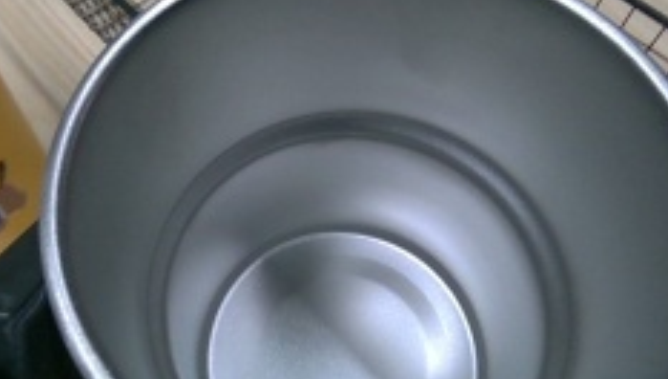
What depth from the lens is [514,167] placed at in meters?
0.092

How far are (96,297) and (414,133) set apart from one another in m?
0.055

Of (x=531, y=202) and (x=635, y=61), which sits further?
(x=531, y=202)

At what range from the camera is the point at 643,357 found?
0.067 m

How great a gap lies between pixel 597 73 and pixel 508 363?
0.047 meters

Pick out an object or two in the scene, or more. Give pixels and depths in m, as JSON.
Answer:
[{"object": "steel cup", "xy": [379, 234], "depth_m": 0.119}]

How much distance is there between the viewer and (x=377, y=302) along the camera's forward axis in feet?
0.380

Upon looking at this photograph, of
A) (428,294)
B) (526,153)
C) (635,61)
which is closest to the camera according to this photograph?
(635,61)

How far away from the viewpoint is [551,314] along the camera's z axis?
90 millimetres

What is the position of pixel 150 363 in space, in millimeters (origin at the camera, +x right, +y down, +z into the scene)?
(-23, 22, 77)

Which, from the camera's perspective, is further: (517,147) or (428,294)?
(428,294)

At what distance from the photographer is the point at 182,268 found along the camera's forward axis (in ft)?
0.312

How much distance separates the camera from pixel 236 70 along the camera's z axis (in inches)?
3.31

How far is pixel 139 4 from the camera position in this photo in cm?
33.7

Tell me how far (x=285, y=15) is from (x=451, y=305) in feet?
0.198

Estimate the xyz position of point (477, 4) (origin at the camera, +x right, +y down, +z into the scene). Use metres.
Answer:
(0.018, -0.023, 0.078)

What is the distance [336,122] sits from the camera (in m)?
0.100

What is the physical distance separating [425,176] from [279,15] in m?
0.039
